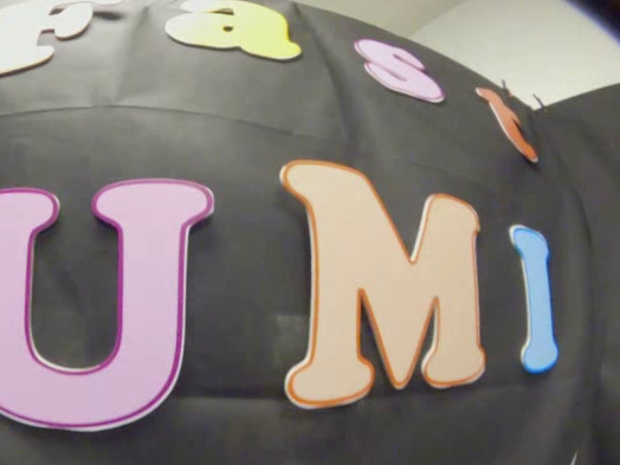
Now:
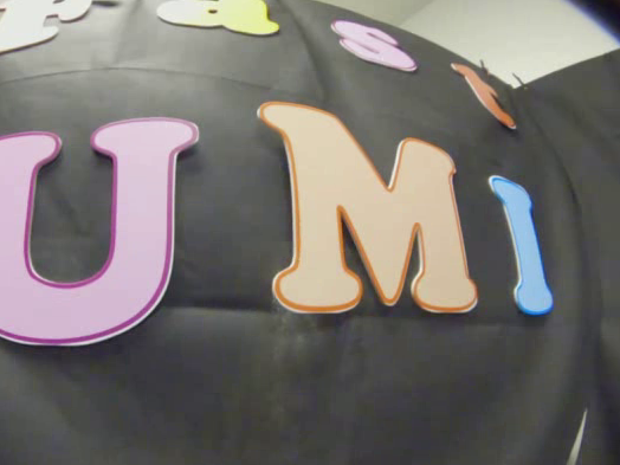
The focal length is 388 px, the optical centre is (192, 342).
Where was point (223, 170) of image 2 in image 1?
[238, 244]
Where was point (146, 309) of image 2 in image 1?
[155, 401]
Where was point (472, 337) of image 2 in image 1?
[475, 403]
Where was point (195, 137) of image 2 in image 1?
[210, 207]
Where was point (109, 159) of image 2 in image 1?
[114, 230]
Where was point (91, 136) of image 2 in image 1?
[93, 199]
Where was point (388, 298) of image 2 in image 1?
[398, 381]
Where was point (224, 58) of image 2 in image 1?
[240, 92]
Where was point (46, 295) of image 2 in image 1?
[51, 379]
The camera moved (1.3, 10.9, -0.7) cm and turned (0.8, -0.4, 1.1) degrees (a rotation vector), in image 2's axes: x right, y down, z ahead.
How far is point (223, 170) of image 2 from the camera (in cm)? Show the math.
Same point in image 1: (238, 244)
Lens distortion: too large to triangulate
Depth by eye ≈ 40.8 cm
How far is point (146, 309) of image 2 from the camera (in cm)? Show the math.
Same point in image 1: (155, 401)
Lens distortion: too large to triangulate
Depth by eye ≈ 39.4 cm
